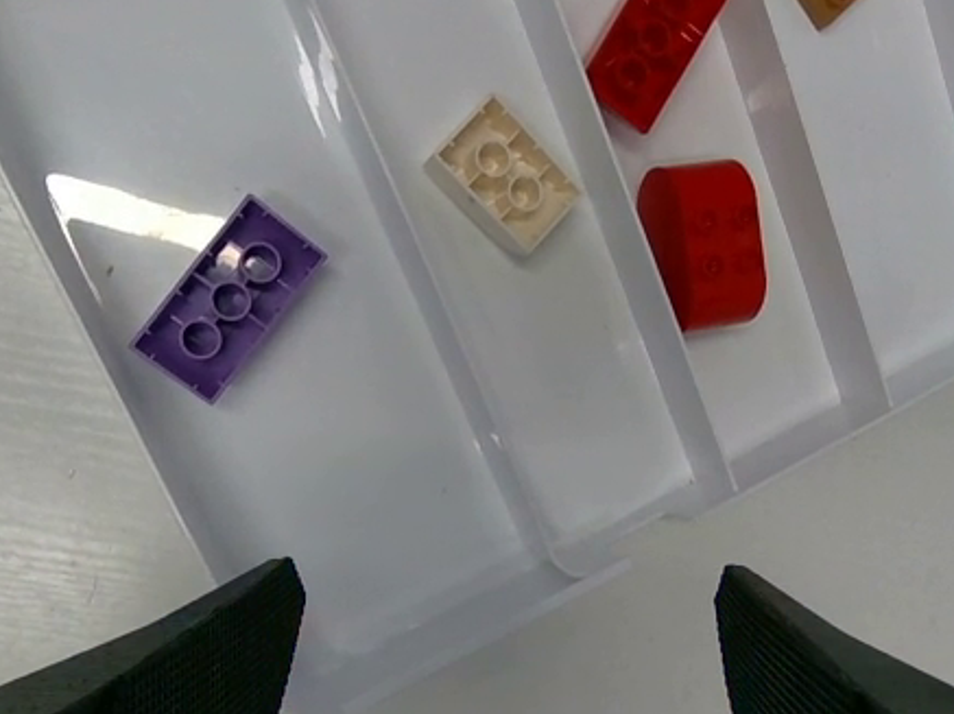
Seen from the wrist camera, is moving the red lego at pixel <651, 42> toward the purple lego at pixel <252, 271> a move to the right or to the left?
left
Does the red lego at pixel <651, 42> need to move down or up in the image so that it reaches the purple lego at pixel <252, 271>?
down
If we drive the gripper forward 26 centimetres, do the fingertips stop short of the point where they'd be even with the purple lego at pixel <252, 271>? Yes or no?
no
